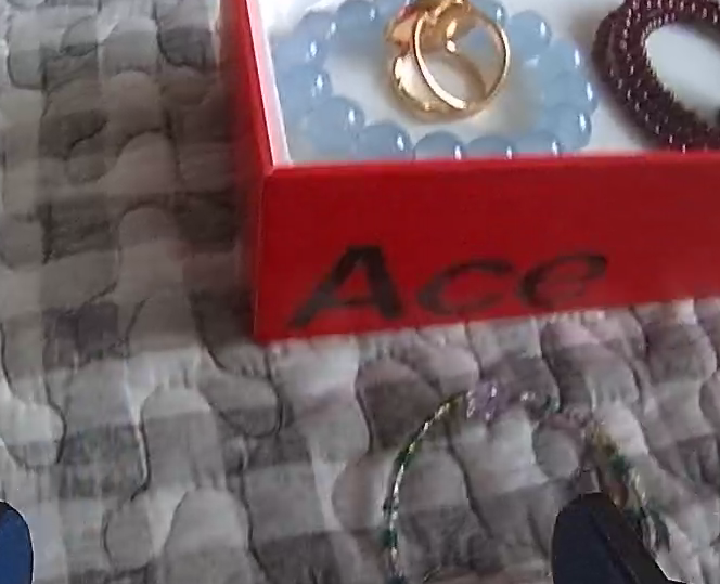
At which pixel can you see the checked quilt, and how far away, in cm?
(36, 226), 18.5 cm

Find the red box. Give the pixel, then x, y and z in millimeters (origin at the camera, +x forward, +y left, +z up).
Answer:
(567, 248), at (168, -45, 9)

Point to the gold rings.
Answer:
[453,59]

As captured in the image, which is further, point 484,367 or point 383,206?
point 484,367

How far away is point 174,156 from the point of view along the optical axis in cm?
20.5

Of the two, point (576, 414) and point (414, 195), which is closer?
point (414, 195)

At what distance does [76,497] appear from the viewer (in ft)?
0.493

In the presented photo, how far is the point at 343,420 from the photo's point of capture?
6.71 inches

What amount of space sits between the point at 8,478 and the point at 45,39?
13.9 cm

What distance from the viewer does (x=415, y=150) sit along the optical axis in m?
0.159

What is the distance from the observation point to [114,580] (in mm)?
142

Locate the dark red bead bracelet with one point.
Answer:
(654, 75)

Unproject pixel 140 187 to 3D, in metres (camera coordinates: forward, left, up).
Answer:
(0.197, 0.056, 0.026)

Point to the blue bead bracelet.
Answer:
(350, 118)

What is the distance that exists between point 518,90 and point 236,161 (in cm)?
6.9

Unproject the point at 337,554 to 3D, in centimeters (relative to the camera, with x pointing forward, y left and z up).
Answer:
(15.3, 0.4, -5.2)

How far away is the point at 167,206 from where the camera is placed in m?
0.195

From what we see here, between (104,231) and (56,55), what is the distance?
69 millimetres

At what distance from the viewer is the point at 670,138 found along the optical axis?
18.0cm

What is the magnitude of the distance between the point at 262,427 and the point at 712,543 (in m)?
0.106

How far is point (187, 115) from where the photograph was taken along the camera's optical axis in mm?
212

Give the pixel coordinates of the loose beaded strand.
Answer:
(470,530)
